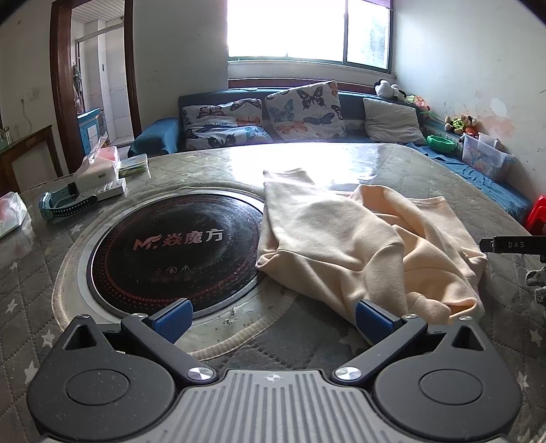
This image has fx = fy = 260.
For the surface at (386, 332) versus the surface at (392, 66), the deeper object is the surface at (392, 66).
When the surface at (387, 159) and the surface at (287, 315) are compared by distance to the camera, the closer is the surface at (287, 315).
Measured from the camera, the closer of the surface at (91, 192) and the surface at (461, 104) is the surface at (91, 192).
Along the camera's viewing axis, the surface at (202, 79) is 65.5 inches out.
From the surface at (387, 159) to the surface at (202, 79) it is 70.6 inches.
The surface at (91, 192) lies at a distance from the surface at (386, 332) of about 18.1 inches.
